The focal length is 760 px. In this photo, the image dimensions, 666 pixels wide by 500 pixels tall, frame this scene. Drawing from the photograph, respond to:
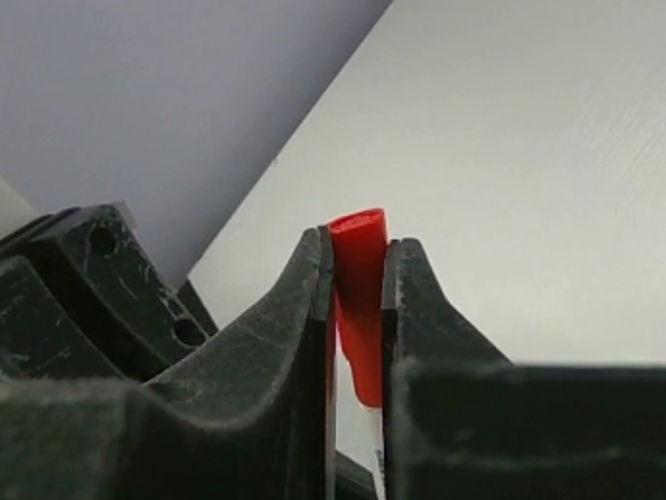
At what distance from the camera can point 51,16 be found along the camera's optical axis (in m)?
0.643

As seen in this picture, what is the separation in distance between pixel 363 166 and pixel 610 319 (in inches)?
10.91

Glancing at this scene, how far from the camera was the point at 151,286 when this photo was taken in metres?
0.207

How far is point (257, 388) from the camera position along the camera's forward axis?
7.9cm

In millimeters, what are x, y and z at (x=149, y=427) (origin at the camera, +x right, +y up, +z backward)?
(-8, -8, -37)

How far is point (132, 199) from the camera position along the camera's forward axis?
2.415 ft

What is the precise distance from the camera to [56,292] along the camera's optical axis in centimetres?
19.9

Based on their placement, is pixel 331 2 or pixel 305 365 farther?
pixel 331 2

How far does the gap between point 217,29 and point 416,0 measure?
187mm

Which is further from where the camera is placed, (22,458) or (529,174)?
(529,174)

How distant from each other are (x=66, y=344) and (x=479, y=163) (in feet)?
1.213

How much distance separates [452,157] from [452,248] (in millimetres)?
78

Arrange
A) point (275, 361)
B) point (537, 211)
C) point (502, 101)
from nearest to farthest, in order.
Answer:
point (275, 361) → point (537, 211) → point (502, 101)

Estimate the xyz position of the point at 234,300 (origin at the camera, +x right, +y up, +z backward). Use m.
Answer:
(-0.081, -0.041, -0.658)

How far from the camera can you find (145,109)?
70.7 centimetres

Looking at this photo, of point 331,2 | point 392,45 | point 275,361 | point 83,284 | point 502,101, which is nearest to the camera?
point 275,361

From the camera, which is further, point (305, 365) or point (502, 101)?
point (502, 101)

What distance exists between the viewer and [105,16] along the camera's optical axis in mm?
659

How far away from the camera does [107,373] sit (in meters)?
0.188

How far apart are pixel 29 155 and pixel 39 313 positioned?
54.5 centimetres

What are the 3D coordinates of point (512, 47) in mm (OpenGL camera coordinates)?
(132, 149, -539)

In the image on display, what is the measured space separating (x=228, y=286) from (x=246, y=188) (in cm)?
13.9

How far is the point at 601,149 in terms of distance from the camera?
17.08 inches
